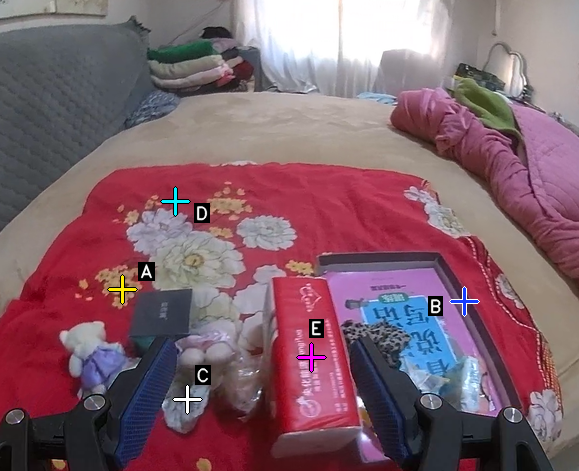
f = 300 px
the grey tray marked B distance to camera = 403 mm
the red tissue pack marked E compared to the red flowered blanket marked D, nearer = The red tissue pack
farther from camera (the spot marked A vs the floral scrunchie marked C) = The spot marked A
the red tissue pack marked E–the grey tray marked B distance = 290 mm
